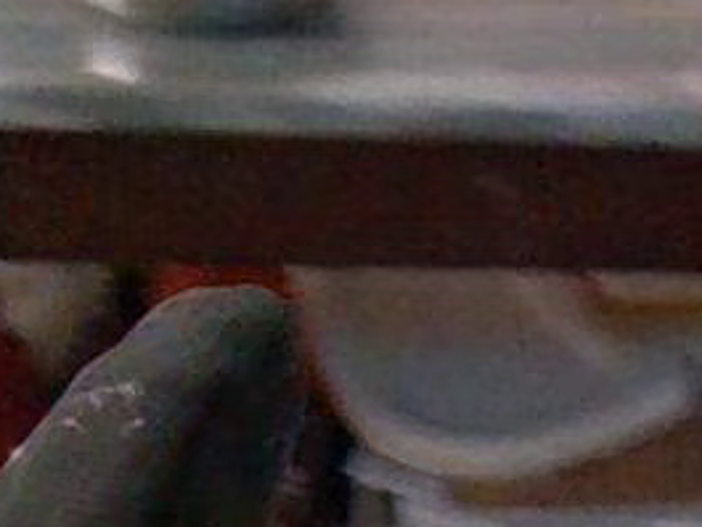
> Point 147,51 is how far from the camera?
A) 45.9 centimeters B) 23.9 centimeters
A
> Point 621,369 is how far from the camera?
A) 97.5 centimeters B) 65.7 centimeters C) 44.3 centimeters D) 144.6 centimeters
A
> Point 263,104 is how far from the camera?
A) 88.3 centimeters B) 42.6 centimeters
B
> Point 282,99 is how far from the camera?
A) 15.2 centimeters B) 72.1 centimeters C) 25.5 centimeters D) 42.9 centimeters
D
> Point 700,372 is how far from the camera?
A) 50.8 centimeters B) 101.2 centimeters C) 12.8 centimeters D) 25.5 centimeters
B
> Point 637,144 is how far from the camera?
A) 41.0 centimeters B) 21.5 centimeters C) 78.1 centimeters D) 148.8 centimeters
A
